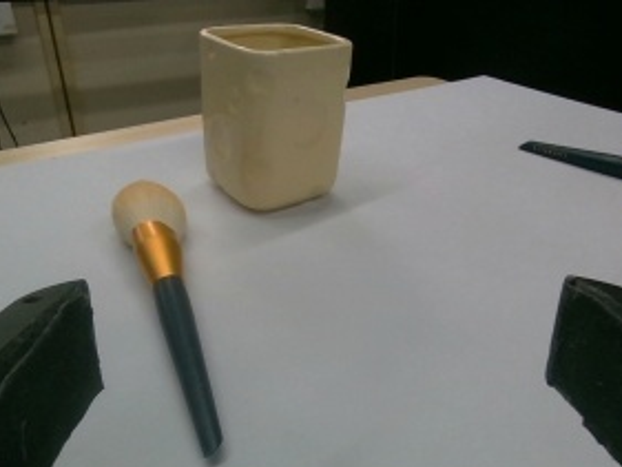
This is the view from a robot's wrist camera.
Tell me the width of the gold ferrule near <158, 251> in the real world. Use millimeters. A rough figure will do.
about 23 mm
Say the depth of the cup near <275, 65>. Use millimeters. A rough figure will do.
about 277 mm
